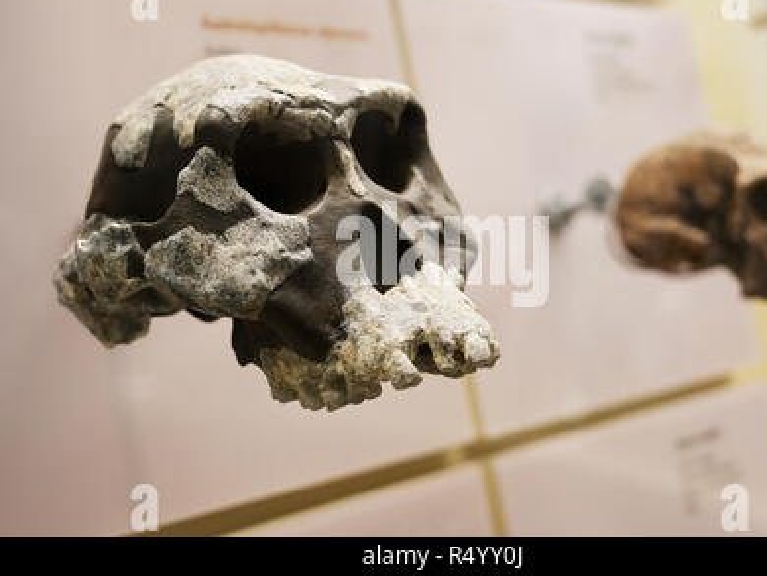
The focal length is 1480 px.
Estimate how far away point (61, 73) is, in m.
0.620
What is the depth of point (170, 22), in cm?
61.6
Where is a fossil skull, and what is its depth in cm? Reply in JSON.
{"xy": [272, 229], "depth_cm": 53.5}
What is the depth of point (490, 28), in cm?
77.6
